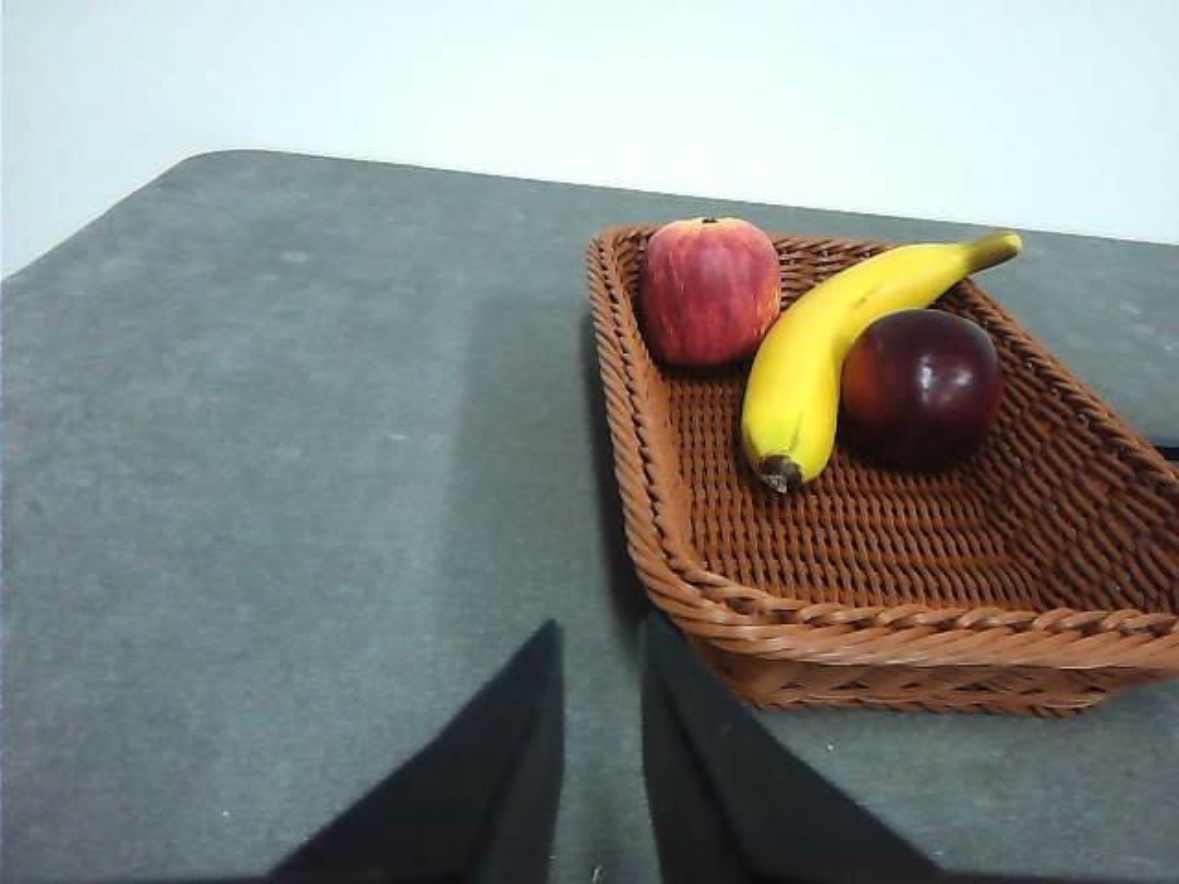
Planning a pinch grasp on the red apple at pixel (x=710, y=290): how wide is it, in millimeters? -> about 66 mm
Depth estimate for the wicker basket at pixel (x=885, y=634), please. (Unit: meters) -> about 0.207 m
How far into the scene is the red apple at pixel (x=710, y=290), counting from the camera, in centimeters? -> about 37.8 cm
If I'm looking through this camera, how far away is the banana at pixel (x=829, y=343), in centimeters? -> about 36.8 cm
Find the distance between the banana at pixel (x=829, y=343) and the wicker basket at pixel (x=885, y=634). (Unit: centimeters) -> about 18.8 cm
